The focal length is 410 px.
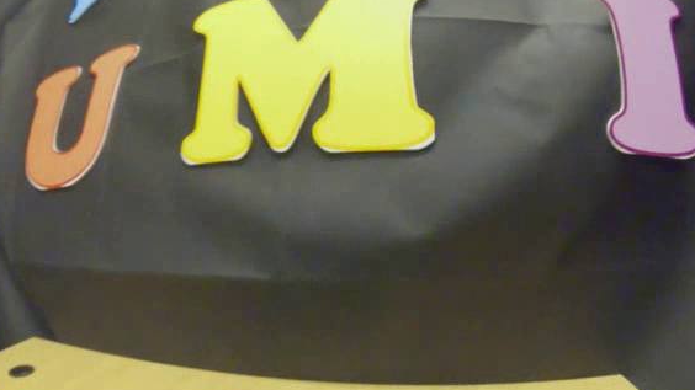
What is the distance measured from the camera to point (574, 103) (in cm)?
41.9

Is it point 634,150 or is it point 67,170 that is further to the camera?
point 67,170

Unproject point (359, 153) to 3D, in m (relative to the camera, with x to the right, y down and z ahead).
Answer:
(0.014, -0.060, 0.489)

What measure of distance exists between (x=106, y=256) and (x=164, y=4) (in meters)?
0.523

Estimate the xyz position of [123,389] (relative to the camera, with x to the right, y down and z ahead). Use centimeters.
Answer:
(-34.4, 30.1, 44.8)

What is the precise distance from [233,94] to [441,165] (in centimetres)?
31.0

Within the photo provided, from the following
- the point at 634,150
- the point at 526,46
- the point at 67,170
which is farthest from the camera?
the point at 67,170

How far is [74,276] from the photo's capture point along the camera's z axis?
554mm

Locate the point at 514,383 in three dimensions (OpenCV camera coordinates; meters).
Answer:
(0.239, 0.298, 0.465)

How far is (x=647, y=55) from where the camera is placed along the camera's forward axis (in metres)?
0.385

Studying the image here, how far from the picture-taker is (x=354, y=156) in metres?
0.490

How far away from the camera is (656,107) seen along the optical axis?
0.381 metres

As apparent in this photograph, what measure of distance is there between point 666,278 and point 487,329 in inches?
10.67

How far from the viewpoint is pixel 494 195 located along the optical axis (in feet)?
1.454

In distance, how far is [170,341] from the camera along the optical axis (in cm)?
53.1

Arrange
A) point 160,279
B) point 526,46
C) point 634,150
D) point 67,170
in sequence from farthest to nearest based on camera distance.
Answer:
point 67,170 → point 160,279 → point 526,46 → point 634,150

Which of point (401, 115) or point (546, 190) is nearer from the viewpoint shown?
point (546, 190)

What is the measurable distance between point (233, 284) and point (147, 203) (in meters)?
0.196

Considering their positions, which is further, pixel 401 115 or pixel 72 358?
pixel 72 358

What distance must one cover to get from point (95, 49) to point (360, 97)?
22.84 inches

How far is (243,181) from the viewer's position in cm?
51.5

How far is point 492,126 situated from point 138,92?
0.542 m

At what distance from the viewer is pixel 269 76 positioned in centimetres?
52.8
